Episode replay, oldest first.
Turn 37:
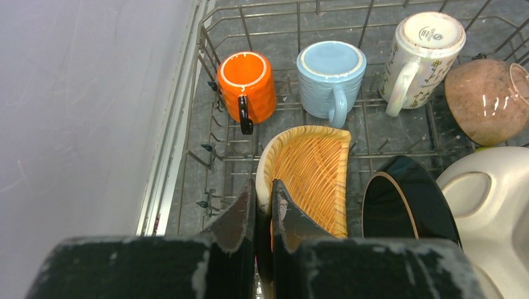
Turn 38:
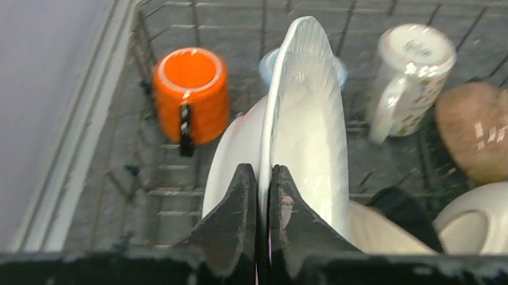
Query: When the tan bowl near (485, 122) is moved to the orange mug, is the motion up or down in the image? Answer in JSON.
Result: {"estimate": "up"}
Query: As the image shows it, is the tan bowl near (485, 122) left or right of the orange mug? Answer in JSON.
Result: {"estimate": "right"}
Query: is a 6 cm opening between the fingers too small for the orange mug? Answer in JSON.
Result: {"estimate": true}
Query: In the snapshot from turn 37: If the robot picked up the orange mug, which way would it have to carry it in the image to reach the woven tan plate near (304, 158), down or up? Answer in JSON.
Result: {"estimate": "down"}
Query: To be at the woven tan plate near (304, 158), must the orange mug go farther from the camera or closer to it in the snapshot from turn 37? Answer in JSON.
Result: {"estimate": "closer"}
